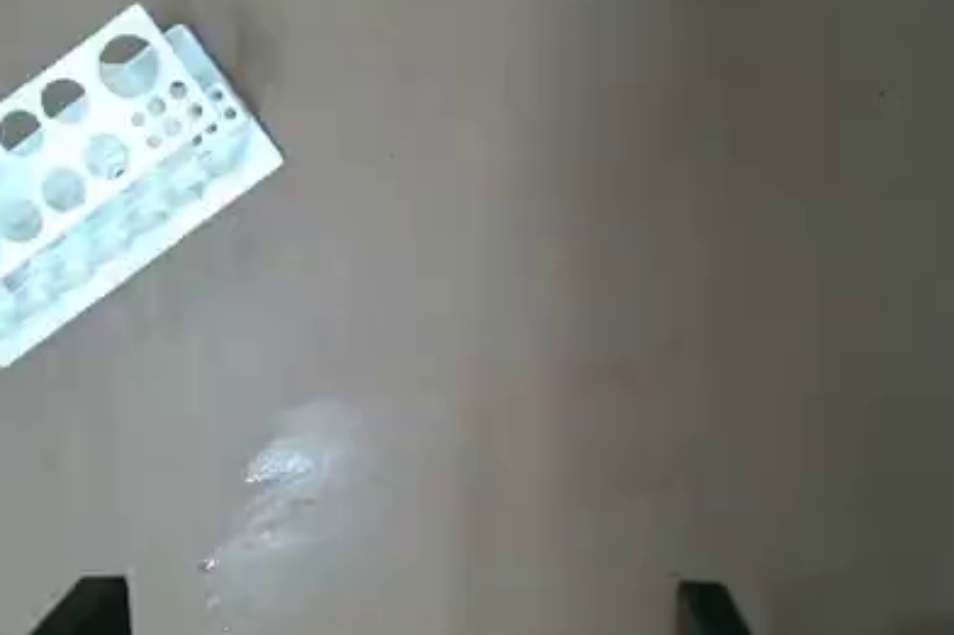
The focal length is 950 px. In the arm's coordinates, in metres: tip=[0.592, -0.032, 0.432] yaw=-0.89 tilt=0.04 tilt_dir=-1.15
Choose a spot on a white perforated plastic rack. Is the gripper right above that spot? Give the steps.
White perforated plastic rack: at (127, 142)
Going straight down, the gripper lands at: (433, 278)
Error right in the picture: about -0.151 m
Error up in the picture: about 0.082 m
Picture right, in the arm's axes = (cos(yaw), sin(yaw)) = (cos(-0.89), sin(-0.89)) = (0.629, -0.777)
Picture up, in the arm's axes = (-sin(yaw), cos(yaw)) = (0.777, 0.629)
Move = error right * picture right + error up * picture up = -0.151 * (0.629, -0.777) + 0.082 * (0.777, 0.629) = (-0.031, 0.169) m
Target = tip + move = (0.592, -0.032) + (-0.031, 0.169) = (0.561, 0.137) m
Length of the move = sqrt((-0.031)^2 + 0.169^2) = 0.172 m
Lined up (within 0.02 m)? 0.172 >= 0.02, so no
